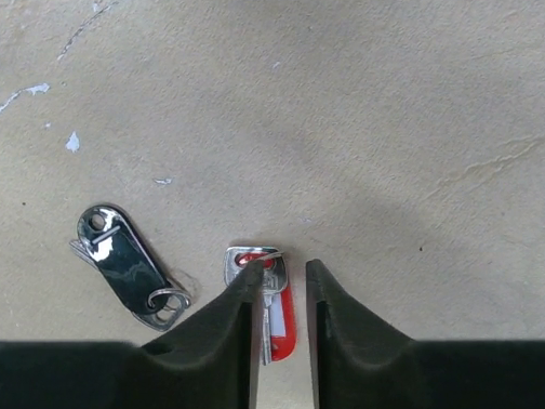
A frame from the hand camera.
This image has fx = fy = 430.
In a left-right mirrored copy of the photo, which side of the red-tagged key near column 277, row 326 is the black-tagged key near column 125, row 266 on, right or left?
A: right B: left
A
Quick one: tapping the black-tagged key near column 125, row 266 to move it nearer the red-tagged key near column 277, row 326. left or right side, as seen in the image?
A: right B: left
B
